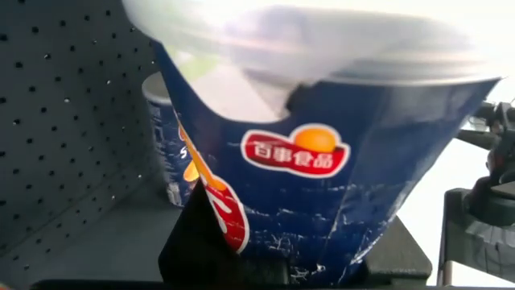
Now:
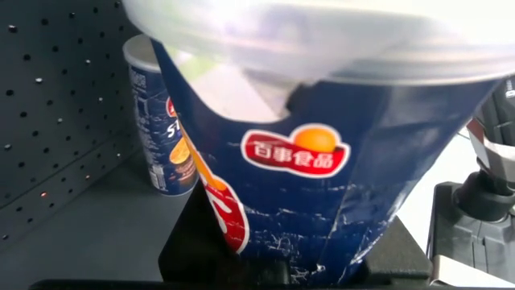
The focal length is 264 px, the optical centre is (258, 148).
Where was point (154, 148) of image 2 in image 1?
[169, 168]
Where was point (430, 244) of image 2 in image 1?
[442, 251]
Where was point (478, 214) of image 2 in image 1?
[489, 219]
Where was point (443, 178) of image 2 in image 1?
[453, 186]
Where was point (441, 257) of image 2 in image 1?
[452, 263]
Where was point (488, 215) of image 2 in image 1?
[499, 220]
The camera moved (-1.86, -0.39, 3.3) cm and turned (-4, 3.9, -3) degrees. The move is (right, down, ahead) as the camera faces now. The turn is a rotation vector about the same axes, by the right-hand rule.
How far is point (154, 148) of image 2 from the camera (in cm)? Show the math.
In image 1: (169, 168)
Lens distortion: small
With the camera's turn undone = (169, 168) rotated by (4, -3.9, 3) degrees = (148, 145)
Disparity in x = 148 − 154 = -6 px, too small to triangulate
Depth by eye ≈ 28.1 cm
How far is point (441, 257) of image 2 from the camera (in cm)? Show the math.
In image 1: (452, 263)
Lens distortion: small
With the camera's turn undone = (452, 263) rotated by (4, -3.9, 3) degrees = (416, 246)
Disparity in x = 416 − 441 = -25 px
Pixels from centre = 416 − 258 = 158 px
Depth = (focal length × move right − pixels from centre × move ahead) ÷ disparity = (264 × (-1.86) − 158 × 3.3) ÷ (-25) = (-491.04 − 521.4) ÷ (-25) = -1012.44 ÷ (-25) = 40.5 cm
